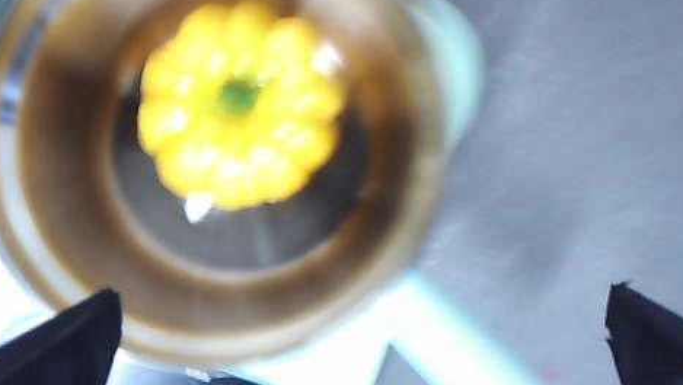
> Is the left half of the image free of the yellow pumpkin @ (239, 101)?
no
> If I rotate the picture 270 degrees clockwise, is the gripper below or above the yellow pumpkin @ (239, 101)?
above
